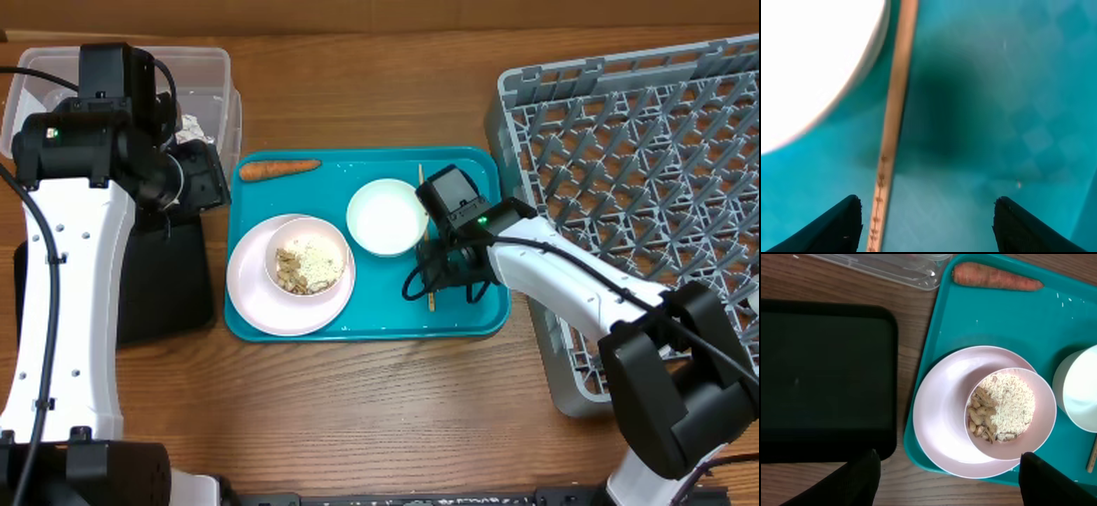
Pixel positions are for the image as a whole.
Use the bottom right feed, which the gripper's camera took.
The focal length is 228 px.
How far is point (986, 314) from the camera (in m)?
0.307
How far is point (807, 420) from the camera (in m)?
0.299
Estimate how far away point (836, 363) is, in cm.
29.3
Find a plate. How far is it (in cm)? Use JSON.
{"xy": [944, 415], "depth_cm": 31.3}
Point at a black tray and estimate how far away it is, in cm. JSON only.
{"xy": [803, 380], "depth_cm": 29.1}
